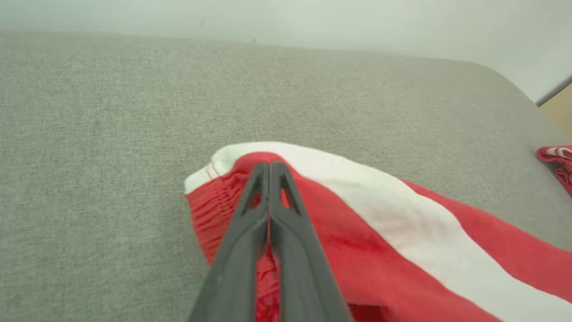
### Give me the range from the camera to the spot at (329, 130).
Approximately 0.253 m.

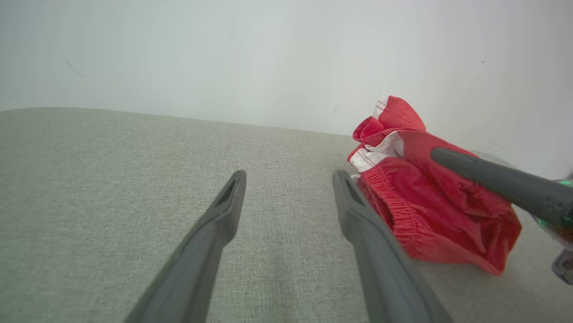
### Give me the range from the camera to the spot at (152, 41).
Approximately 0.406 m.

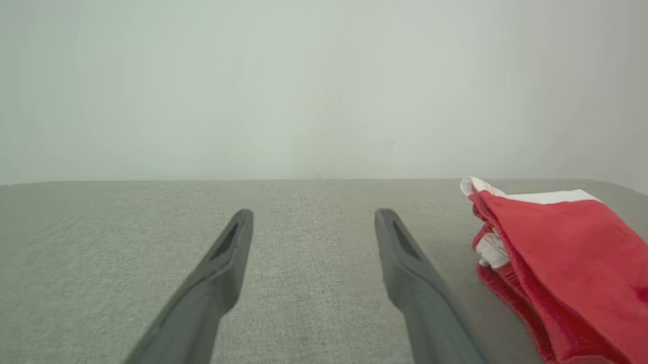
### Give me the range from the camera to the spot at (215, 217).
Approximately 0.286 m.

